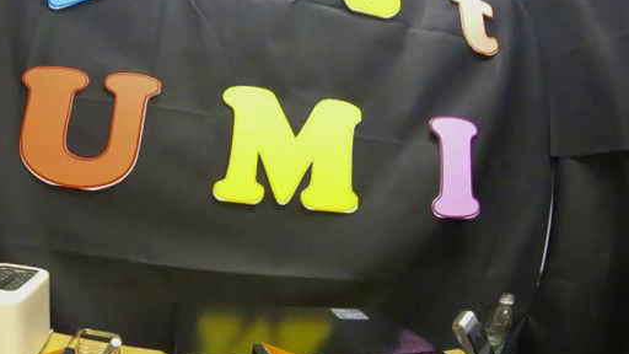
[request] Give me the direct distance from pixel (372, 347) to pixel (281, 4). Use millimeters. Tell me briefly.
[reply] distance from pixel (372, 347) to pixel (281, 4) is roughly 860mm
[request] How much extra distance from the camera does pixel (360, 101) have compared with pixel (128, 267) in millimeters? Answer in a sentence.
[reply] The offset in depth of pixel (360, 101) relative to pixel (128, 267) is 248mm.
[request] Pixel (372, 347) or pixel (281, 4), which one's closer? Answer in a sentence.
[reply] Weighing pixel (281, 4) against pixel (372, 347) for camera distance, the nearer is pixel (372, 347).
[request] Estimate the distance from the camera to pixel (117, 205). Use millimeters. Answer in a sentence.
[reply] Relative to the camera, pixel (117, 205) sits at a depth of 703mm.
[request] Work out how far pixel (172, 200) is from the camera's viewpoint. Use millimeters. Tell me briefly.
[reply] From the lens, pixel (172, 200) is about 749mm away.
